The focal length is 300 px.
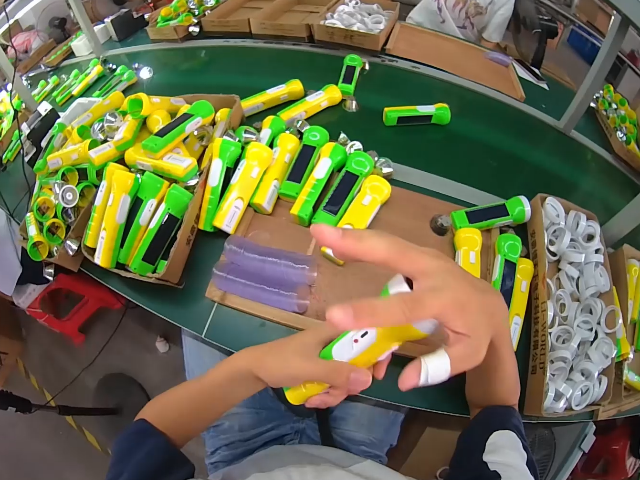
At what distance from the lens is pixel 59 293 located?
1.06m

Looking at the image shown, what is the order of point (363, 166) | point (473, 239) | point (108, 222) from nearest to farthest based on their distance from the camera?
point (108, 222) < point (473, 239) < point (363, 166)

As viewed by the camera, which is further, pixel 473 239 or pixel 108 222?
pixel 473 239

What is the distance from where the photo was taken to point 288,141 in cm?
54.1

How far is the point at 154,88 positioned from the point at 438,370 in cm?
142.4

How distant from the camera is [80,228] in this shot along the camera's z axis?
1.435 ft

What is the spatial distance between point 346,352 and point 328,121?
1.884ft

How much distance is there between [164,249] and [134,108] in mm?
282

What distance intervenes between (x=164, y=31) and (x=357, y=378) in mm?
1248

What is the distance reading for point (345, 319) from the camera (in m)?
0.15

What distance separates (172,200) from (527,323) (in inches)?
26.49

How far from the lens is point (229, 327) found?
505 millimetres

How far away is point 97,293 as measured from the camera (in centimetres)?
97.2

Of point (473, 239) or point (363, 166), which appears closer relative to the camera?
point (473, 239)

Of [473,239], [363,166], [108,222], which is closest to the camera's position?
[108,222]

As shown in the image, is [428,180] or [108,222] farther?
[428,180]

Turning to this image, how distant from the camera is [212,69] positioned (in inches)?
54.67

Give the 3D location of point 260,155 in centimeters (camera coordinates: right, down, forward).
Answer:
(-10.2, -14.7, 49.3)

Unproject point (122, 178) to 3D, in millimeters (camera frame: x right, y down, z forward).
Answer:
(-323, -101, 399)

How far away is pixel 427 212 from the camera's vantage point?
1.719 ft

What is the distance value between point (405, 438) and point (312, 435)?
1.754 feet

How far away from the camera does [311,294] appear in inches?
18.41

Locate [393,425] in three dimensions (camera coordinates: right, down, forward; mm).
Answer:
(150, 366, 485)
